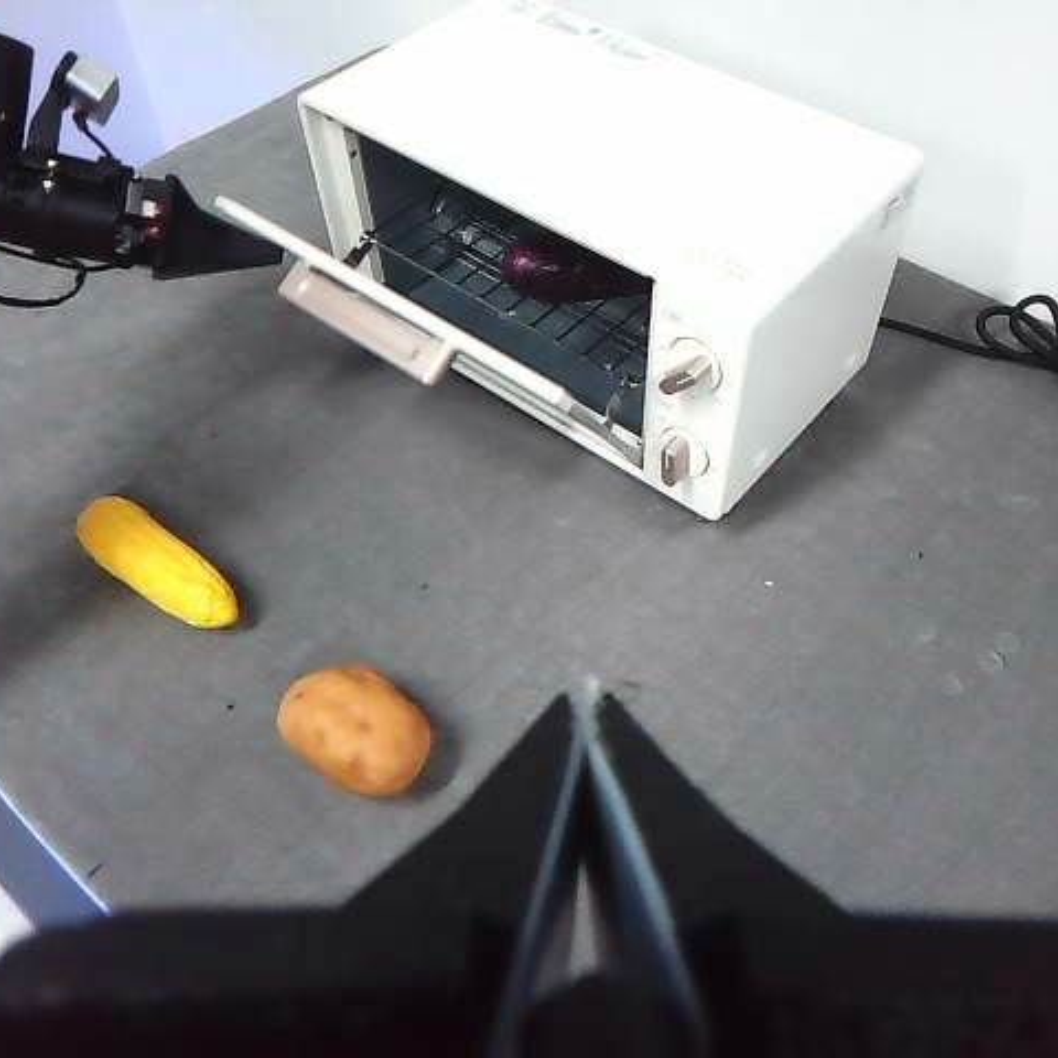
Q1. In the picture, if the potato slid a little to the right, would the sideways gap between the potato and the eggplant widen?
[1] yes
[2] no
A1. [2]

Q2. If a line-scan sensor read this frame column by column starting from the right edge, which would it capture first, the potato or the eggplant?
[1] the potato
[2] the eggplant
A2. [2]

